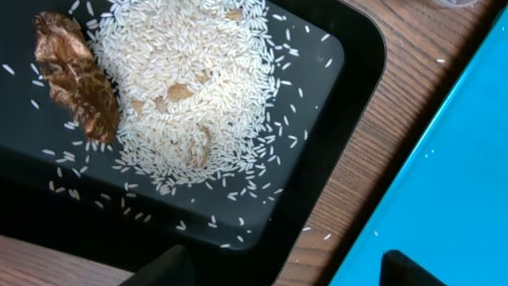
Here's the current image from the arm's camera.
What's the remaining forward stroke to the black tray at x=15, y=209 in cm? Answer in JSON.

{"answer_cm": 8.7}

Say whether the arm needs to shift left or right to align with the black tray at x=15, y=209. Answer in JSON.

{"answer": "left"}

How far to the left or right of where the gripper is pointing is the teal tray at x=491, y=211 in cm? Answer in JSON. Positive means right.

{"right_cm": 16.6}

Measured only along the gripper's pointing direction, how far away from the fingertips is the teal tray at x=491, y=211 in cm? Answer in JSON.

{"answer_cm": 14.3}

